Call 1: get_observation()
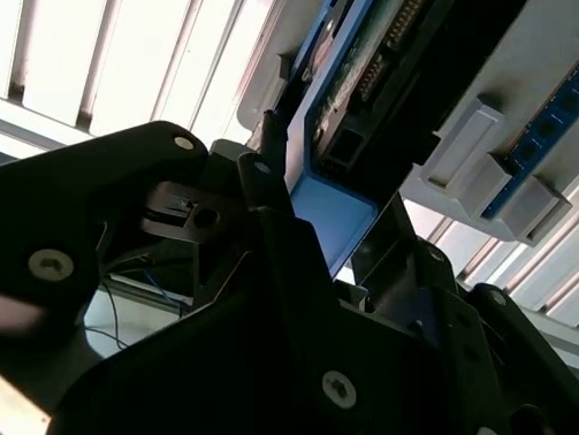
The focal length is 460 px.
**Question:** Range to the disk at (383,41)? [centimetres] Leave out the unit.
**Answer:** 9.9

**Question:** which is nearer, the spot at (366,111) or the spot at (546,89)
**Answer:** spot at (366,111)

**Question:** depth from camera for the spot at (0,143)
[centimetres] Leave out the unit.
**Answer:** 27.6

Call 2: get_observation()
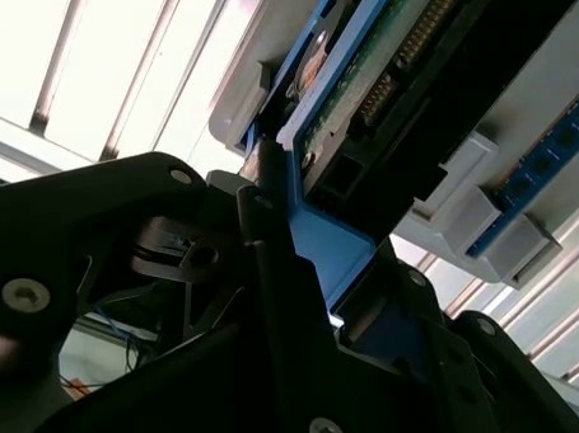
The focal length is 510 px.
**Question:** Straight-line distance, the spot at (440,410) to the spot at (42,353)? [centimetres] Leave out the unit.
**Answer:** 5.8

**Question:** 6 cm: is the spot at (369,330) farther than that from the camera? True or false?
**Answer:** True.

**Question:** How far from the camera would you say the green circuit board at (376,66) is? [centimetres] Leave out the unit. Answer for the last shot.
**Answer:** 11.5

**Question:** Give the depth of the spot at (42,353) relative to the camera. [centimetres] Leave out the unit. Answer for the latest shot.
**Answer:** 6.4

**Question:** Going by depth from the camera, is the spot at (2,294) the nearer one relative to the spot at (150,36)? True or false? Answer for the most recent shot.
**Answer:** True.

